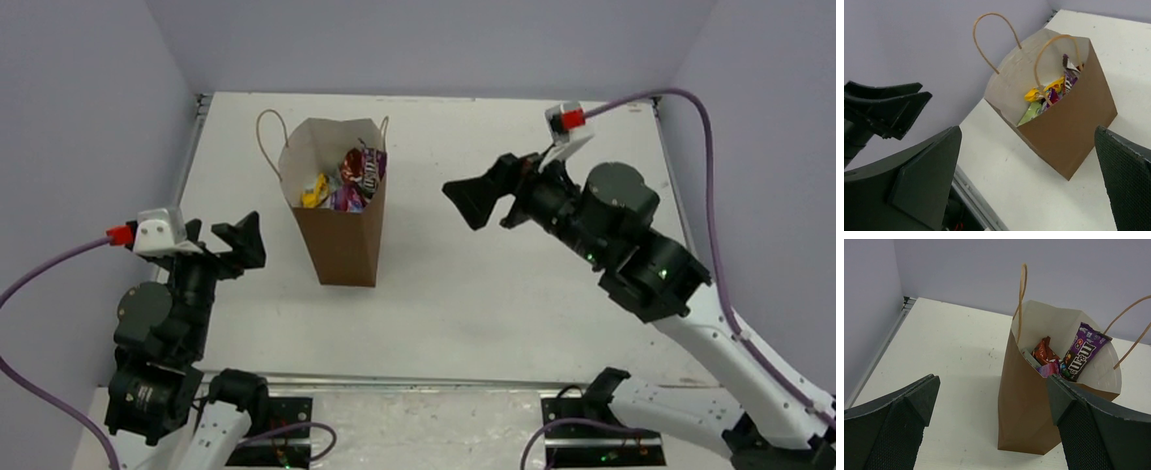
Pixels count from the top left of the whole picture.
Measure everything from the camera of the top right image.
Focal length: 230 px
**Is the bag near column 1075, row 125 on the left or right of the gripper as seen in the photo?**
I'm going with right.

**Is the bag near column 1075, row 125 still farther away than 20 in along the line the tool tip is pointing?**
nope

